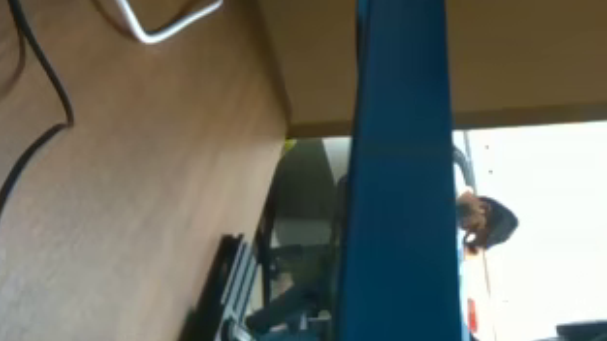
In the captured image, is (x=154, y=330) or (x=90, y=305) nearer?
(x=90, y=305)

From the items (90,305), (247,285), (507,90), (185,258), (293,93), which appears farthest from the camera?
(293,93)

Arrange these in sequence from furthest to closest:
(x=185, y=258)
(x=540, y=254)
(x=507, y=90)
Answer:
(x=540, y=254), (x=507, y=90), (x=185, y=258)

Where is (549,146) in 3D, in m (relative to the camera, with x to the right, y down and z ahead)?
(1.174, -0.111, 2.867)

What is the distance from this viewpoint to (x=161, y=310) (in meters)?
0.60

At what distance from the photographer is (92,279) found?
0.50m

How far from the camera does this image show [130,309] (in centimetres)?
55.1

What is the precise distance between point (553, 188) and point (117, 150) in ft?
9.21

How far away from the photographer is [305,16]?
0.92m

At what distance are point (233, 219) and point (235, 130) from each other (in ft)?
0.36

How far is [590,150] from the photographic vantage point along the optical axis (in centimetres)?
283.4

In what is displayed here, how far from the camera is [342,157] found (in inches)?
112.80

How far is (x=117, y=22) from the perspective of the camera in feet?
1.85

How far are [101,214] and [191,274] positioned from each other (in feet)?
0.51

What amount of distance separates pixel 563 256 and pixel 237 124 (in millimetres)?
2848

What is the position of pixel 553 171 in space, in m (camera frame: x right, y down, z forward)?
(1.218, 0.010, 2.934)

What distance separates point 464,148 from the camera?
2962mm

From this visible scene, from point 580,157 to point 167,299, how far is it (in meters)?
2.69

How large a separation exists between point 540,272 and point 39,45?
3240 mm

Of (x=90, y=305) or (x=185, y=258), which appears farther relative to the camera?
(x=185, y=258)

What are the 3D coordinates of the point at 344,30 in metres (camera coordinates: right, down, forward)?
(0.062, -0.208, 0.922)

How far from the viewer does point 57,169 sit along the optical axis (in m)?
0.48

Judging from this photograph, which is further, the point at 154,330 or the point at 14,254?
the point at 154,330
